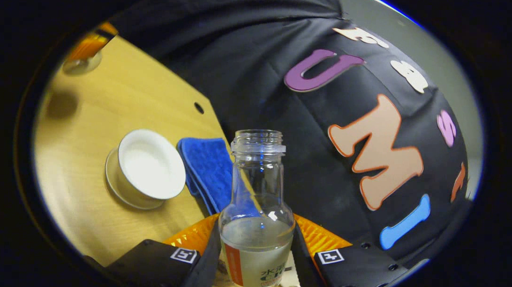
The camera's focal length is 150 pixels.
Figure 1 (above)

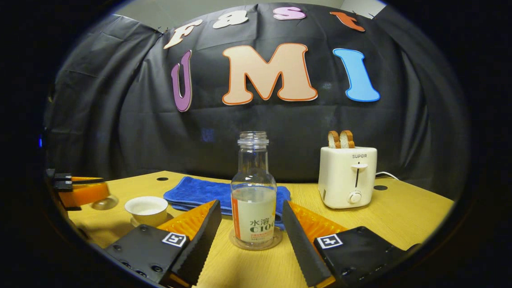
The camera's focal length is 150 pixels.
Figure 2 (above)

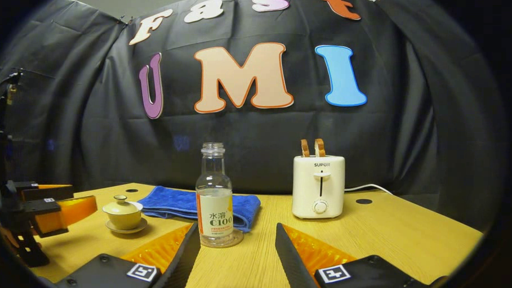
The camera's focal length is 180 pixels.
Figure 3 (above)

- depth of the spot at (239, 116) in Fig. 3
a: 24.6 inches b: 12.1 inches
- a
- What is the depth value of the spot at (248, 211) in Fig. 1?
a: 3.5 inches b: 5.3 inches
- a
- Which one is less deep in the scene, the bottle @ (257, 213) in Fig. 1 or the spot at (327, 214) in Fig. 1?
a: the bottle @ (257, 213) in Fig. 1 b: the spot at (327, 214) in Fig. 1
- a
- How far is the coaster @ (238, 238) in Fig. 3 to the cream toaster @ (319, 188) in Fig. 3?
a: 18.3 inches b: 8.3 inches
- b
